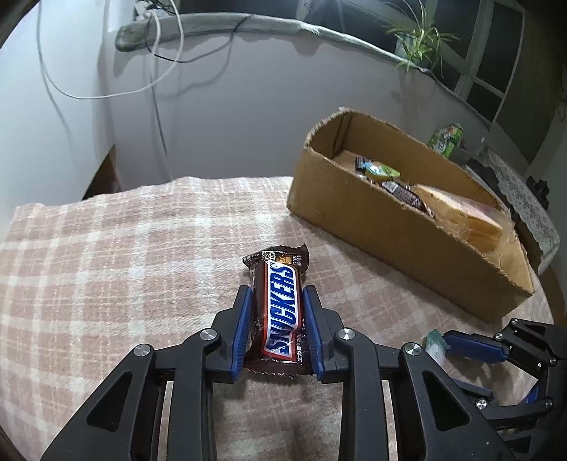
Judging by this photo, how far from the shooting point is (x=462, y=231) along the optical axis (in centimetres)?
14.9

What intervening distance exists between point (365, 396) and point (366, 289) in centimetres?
10.8

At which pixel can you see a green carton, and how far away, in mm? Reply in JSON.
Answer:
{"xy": [446, 137], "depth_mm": 632}

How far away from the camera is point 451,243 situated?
0.373 feet

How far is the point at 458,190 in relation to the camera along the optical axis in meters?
0.226

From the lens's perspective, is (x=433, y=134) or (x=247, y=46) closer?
(x=247, y=46)

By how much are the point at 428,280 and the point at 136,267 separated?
0.218 meters

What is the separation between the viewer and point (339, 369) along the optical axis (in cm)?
6.5

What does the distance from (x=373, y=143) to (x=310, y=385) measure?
269 mm

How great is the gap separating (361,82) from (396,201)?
56.8 centimetres

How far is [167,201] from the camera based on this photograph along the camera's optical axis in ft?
0.531

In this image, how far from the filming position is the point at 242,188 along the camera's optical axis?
196 millimetres

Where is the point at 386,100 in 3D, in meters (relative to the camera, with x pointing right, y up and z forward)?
(0.321, 0.403, 0.552)

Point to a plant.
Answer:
(417,37)

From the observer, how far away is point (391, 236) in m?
0.141

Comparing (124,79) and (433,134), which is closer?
(124,79)

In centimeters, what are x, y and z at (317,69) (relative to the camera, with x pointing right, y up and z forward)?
(9.0, 40.7, 45.1)

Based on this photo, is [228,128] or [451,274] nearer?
[451,274]

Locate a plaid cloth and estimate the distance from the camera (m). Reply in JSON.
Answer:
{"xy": [100, 266], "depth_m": 0.115}

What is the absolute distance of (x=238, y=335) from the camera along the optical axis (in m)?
0.078
